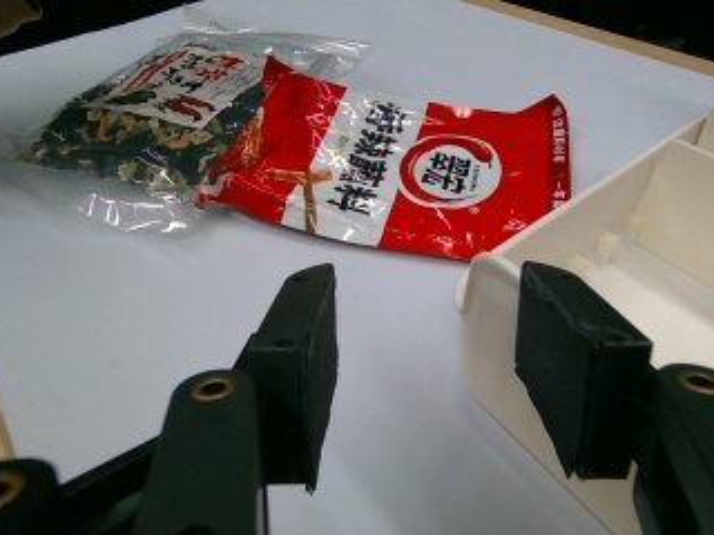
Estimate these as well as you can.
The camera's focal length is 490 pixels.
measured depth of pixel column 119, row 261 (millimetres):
279
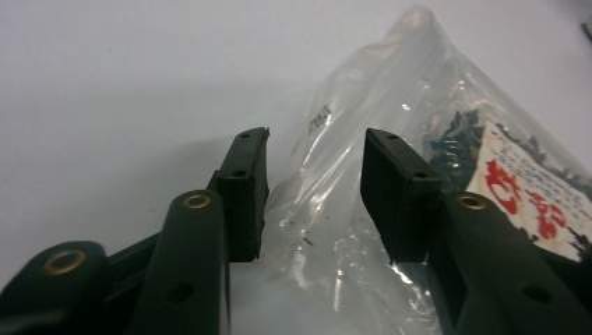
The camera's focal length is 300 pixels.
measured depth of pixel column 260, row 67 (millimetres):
135
